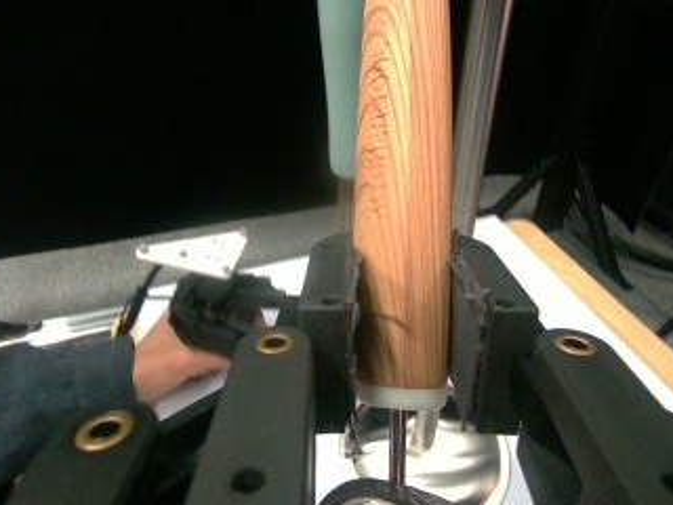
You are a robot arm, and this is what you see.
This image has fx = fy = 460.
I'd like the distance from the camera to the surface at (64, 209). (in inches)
Roughly 49.7 inches from the viewpoint.

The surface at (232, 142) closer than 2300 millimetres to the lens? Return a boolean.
True

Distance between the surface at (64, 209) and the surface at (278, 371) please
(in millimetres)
About 1408 millimetres.

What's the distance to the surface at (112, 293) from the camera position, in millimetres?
Approximately 1509 millimetres.

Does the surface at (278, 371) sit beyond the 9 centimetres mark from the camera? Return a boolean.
False

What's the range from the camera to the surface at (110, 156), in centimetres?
Roughly 119.8 centimetres.

